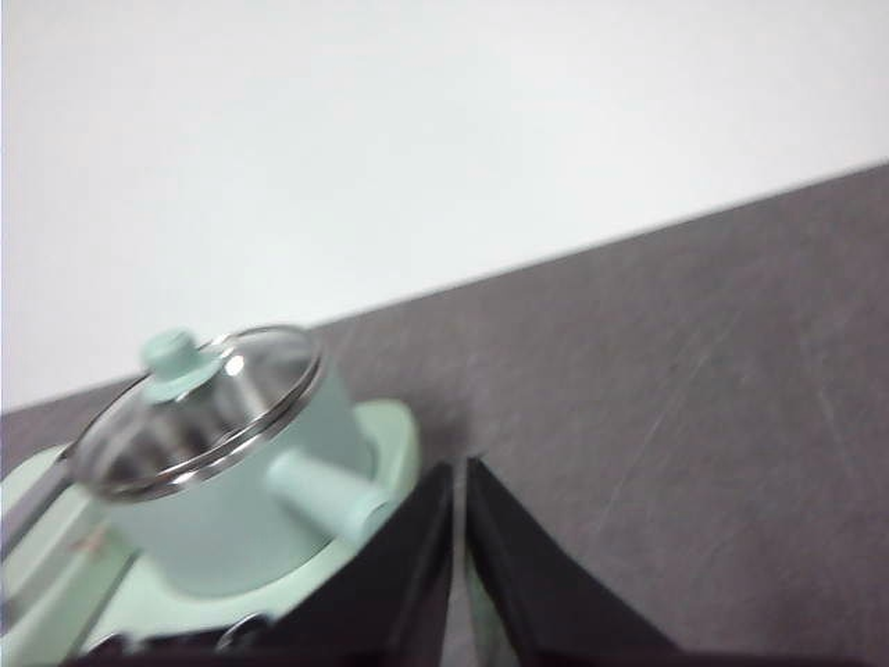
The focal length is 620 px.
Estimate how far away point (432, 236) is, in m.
0.75
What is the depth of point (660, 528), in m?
0.36
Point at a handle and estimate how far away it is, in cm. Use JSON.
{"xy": [343, 503], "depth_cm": 28.3}
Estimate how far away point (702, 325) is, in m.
0.52
